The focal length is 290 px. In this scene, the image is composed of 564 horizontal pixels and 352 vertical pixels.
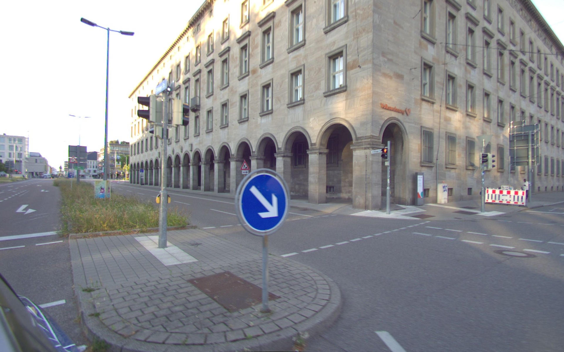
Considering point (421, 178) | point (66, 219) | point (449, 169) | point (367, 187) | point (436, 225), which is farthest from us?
point (449, 169)

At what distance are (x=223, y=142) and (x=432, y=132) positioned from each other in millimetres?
18270

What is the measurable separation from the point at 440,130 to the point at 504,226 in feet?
34.6

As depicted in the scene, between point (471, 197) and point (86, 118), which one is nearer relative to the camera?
point (471, 197)

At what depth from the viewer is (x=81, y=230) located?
722cm

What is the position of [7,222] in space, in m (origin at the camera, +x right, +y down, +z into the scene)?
(-8.51, 1.47, 9.24)

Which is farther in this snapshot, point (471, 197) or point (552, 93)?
point (552, 93)

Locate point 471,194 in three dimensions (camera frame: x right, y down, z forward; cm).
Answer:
(1500, 148, 2263)

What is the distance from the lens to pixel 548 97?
3715cm

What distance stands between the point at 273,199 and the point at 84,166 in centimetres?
2987

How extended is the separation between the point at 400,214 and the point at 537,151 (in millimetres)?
17192

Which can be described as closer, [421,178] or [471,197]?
[421,178]

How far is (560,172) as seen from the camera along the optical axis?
40.1 m

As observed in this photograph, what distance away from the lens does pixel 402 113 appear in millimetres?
16858

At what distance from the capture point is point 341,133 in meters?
21.4

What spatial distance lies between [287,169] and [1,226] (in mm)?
15551

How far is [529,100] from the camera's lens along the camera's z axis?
3211 centimetres

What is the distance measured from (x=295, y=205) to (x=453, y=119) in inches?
519

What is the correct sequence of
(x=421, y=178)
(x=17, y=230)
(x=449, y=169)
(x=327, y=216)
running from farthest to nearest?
(x=449, y=169) > (x=421, y=178) > (x=327, y=216) > (x=17, y=230)

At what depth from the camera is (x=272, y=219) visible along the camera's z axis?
11387 millimetres

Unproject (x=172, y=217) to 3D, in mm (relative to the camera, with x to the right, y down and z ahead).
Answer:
(-3167, 1246, 8835)

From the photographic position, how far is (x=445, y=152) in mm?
20057

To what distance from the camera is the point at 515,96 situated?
29.2 metres
